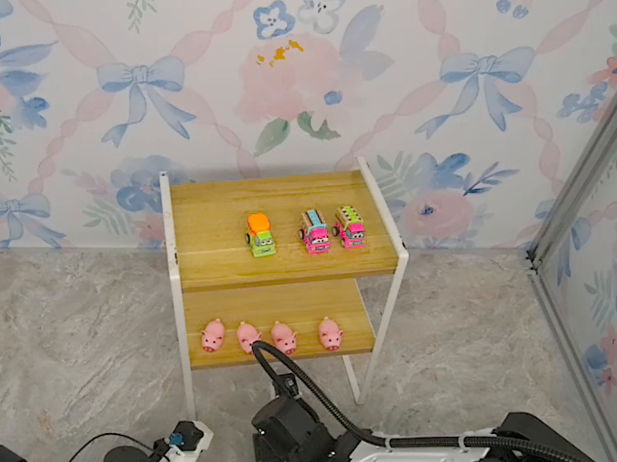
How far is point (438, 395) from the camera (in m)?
1.021
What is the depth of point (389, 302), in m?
0.795
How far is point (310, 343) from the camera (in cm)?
88.1
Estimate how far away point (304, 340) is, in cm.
88.3
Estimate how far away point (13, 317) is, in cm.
112.4
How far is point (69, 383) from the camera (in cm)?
103.6
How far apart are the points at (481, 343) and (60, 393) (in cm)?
75.6
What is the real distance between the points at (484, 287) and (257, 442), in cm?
59.8
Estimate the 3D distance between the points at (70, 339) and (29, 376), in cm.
10.0
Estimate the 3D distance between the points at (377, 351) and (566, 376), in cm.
41.7
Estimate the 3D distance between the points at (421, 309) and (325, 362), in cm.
23.3
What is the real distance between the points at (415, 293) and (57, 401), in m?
0.697
